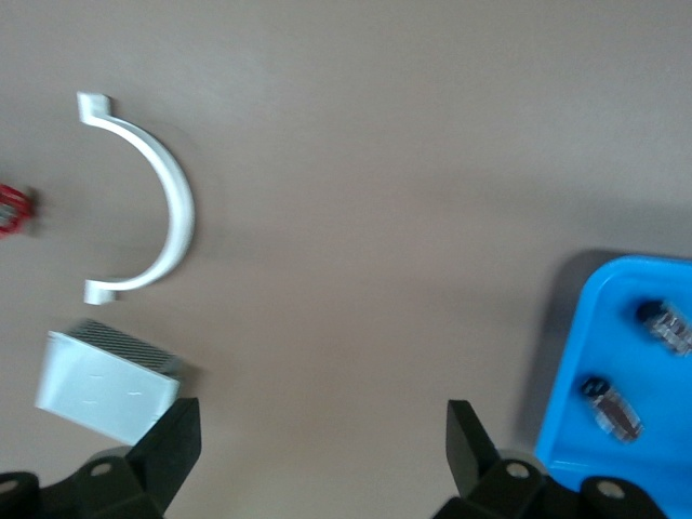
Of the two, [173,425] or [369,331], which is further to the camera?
[369,331]

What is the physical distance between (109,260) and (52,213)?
70 mm

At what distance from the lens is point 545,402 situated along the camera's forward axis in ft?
1.394

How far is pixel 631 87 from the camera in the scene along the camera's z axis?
1.103 feet

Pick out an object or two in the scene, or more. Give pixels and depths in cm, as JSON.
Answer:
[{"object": "capacitors", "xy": [611, 406], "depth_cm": 38.7}, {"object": "white box", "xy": [103, 383], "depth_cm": 41.9}]

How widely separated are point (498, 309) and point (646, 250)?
0.138 meters

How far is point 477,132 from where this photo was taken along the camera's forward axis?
0.356 meters

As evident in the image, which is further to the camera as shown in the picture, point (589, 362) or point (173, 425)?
point (589, 362)

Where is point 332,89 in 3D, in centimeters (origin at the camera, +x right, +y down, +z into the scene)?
(-1.5, -14.9, 35.7)

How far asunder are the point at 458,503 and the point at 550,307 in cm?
35.1

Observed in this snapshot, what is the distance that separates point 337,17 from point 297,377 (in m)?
0.340

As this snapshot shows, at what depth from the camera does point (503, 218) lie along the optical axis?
1.232 ft

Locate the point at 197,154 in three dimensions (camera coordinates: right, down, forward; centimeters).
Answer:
(-13.9, -10.1, 38.3)

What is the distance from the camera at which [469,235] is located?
0.382m

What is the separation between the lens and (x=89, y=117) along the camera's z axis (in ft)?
1.177

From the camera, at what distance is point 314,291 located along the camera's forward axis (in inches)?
16.18

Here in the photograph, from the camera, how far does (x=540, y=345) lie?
40.7 cm
